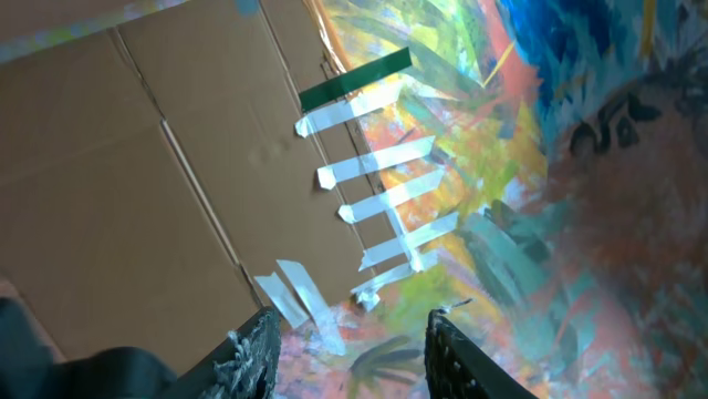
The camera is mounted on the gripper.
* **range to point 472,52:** 1.010 m
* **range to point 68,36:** 0.734 m
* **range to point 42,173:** 0.761 m
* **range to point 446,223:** 1.064 m
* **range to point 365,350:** 1.042 m
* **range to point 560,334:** 1.216 m
